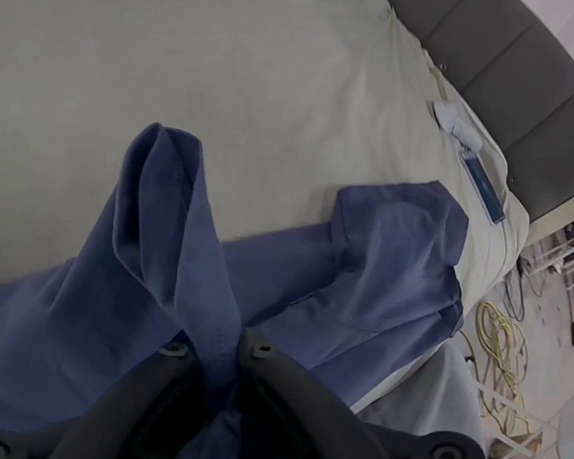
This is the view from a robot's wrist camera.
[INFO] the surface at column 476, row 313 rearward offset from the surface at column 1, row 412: 45.7 inches
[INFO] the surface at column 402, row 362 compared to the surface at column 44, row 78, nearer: The surface at column 44, row 78
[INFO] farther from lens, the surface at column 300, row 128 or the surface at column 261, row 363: The surface at column 300, row 128
